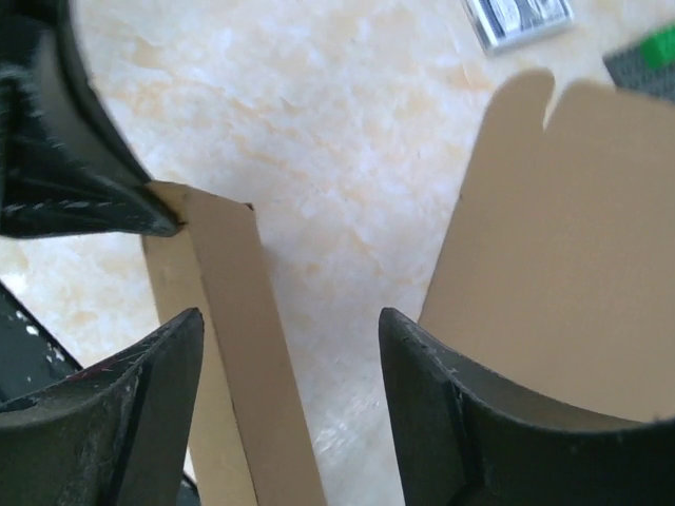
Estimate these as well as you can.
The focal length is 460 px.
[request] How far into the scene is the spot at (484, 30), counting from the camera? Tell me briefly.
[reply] Looking through the camera, the spot at (484, 30) is about 45.3cm away.
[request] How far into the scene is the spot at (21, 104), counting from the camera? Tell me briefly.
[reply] Looking through the camera, the spot at (21, 104) is about 13.1cm away.
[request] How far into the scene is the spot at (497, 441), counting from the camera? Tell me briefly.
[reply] Looking through the camera, the spot at (497, 441) is about 6.3cm away.
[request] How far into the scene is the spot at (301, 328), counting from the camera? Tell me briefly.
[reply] Looking through the camera, the spot at (301, 328) is about 41.7cm away.
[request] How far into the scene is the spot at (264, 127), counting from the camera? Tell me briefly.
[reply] Looking through the camera, the spot at (264, 127) is about 43.2cm away.
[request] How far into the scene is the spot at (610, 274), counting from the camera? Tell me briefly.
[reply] Looking through the camera, the spot at (610, 274) is about 45.3cm away.
